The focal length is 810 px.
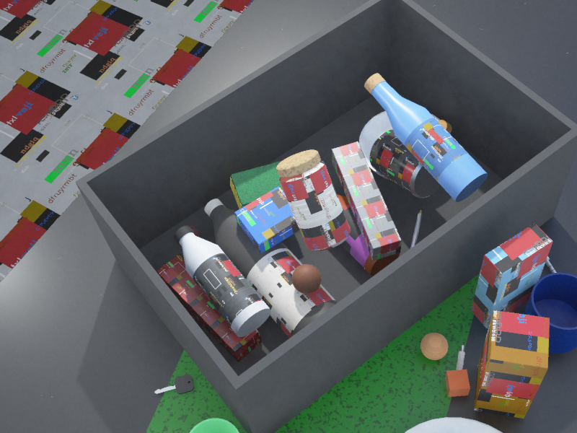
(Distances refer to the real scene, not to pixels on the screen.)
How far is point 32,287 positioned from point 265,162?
44.1 cm

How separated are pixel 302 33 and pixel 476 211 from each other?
2.164 ft

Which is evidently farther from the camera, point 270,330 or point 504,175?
point 504,175

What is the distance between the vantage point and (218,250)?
1.203m

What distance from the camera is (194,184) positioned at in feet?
4.307

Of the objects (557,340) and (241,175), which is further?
(241,175)

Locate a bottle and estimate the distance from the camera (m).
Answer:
(222, 283), 1.166 m

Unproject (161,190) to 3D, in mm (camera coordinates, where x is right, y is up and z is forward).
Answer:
(-200, 40, 1269)

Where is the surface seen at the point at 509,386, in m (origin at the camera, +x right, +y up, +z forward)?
(0.288, -0.221, 1.049)

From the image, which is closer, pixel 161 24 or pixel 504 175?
pixel 504 175

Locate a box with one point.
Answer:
[267,219]

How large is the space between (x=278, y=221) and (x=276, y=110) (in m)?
0.215

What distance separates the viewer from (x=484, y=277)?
112.4cm

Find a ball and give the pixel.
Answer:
(434, 346)

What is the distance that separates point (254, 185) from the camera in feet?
4.144

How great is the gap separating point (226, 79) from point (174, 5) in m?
1.439

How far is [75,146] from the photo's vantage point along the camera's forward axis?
254.0 centimetres

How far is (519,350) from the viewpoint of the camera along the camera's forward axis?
0.996 m

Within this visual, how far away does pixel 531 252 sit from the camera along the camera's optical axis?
42.62 inches

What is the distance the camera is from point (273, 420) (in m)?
1.115
